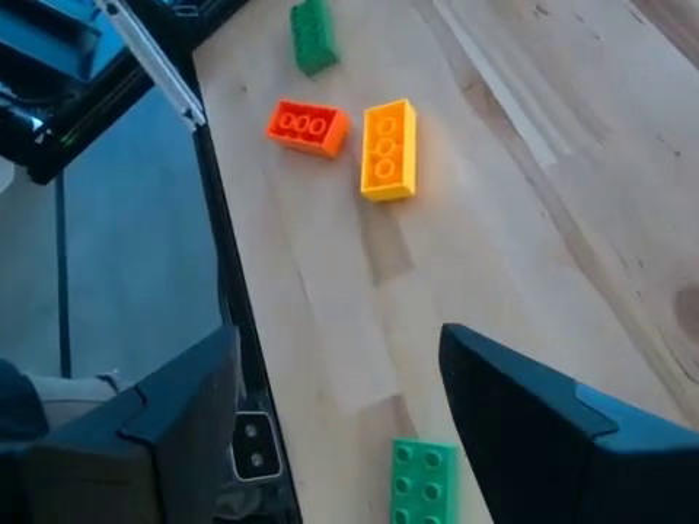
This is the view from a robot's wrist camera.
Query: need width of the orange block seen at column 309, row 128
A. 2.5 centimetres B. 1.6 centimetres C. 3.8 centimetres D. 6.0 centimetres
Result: C
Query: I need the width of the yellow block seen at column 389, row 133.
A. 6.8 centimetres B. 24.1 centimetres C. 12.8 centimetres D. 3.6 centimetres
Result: D
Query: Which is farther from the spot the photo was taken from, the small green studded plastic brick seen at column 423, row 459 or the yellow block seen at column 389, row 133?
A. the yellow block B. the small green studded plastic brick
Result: A
